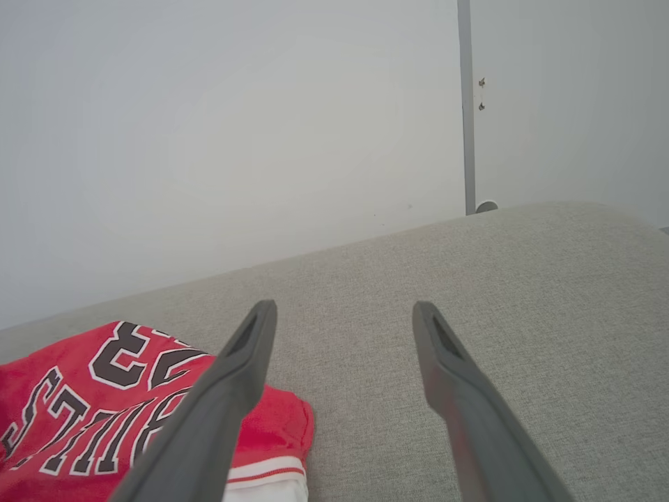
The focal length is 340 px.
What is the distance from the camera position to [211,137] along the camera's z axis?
0.530 m

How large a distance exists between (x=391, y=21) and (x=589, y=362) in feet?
1.548

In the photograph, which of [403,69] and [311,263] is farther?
[403,69]

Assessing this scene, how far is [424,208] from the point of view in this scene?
61.9 centimetres

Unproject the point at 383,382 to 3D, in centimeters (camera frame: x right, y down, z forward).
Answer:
(3.7, 9.9, 25.9)

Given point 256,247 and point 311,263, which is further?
point 256,247

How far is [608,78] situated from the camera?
1.901 ft

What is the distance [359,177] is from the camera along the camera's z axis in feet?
1.910

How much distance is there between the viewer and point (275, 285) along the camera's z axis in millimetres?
403

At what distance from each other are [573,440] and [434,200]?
462 mm

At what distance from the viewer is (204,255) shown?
2.063 feet

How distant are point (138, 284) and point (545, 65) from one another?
814 millimetres

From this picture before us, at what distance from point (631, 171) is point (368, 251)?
2.056ft

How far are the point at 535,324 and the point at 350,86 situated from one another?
16.07 inches

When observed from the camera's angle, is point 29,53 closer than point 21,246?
Yes

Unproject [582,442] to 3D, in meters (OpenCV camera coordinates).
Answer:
(0.147, 0.113, 0.198)

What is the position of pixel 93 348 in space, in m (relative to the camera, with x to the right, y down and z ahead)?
(-0.203, 0.082, 0.290)

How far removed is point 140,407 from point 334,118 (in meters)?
0.448

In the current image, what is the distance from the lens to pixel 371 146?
0.558 metres

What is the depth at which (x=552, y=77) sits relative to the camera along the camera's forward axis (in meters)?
0.574

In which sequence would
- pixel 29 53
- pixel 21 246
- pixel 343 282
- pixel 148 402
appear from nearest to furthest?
pixel 148 402
pixel 343 282
pixel 29 53
pixel 21 246

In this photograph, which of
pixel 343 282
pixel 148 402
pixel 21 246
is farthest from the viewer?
pixel 21 246

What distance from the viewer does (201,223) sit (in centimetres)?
59.8
